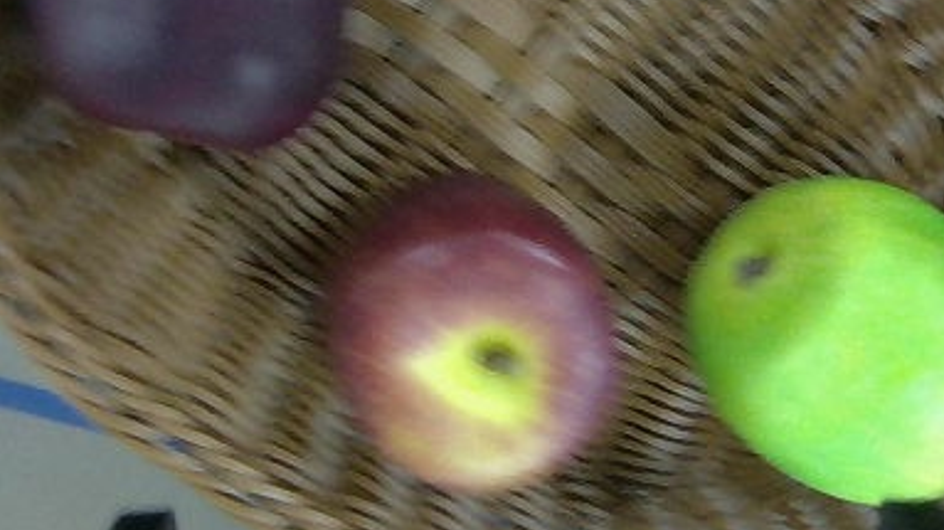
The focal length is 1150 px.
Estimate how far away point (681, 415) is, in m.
0.35
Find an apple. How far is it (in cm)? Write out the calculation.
Pixel: (472, 351)
Opposite edges: (365, 231), (582, 447)
Size in the image = sqrt((582 - 365)**2 + (447 - 231)**2) = 306 px
Physical size ~ 7.8 cm
Distance = focal length * physical size / size in the image = 1150 * 7.8 / 306 = 29.3 cm
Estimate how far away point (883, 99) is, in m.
0.33
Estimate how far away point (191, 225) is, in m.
0.32
